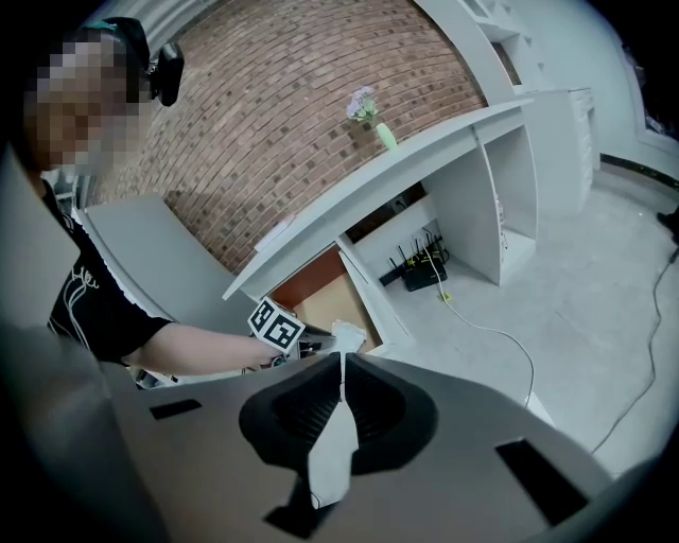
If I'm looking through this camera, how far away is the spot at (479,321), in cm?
Looks like 61 centimetres.

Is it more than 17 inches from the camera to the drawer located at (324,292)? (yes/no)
Yes.

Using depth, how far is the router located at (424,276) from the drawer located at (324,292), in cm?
The distance is about 70 centimetres.

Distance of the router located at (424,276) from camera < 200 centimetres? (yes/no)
Yes.

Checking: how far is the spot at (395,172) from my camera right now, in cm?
32 centimetres from the camera.

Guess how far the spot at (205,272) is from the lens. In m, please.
It's roughly 0.75 metres from the lens.

